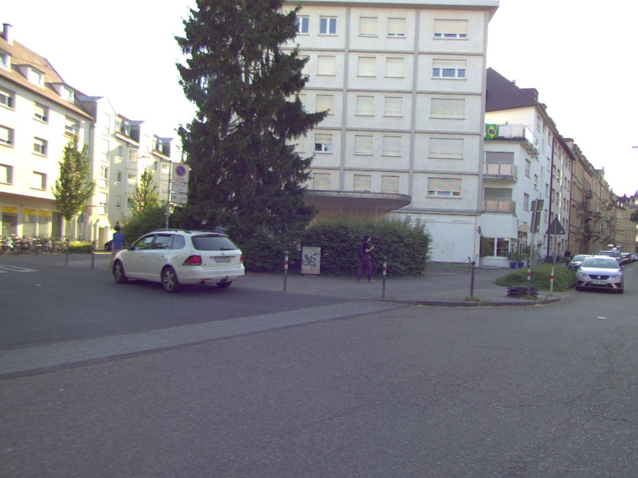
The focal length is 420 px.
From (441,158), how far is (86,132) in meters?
34.7

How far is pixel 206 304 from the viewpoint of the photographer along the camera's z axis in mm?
8650

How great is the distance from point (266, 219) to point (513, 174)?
26585 millimetres

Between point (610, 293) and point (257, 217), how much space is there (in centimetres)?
1332

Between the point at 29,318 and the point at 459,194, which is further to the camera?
the point at 459,194

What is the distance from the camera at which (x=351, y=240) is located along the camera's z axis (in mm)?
17062

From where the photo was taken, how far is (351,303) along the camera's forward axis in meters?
9.62

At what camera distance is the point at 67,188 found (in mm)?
32961

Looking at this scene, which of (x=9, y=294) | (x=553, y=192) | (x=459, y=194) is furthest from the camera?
(x=553, y=192)

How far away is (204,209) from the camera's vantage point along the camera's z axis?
647 inches

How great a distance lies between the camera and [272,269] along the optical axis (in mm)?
17001

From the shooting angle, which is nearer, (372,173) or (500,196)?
(372,173)

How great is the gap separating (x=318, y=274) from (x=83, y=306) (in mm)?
9134

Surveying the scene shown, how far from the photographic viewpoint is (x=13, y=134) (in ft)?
112

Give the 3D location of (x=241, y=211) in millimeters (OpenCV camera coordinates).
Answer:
(-3059, -1037, 16987)

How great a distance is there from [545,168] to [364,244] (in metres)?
39.9

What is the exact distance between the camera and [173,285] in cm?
1028

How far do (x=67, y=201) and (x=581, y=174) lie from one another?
253ft

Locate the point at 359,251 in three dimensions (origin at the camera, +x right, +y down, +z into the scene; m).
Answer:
(1.49, 0.43, 15.45)

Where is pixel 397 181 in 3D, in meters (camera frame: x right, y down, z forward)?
(6.00, -4.21, 32.33)

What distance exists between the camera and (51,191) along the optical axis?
32.9m

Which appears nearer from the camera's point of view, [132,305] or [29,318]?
[29,318]

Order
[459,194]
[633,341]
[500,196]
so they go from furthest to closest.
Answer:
[500,196] → [459,194] → [633,341]
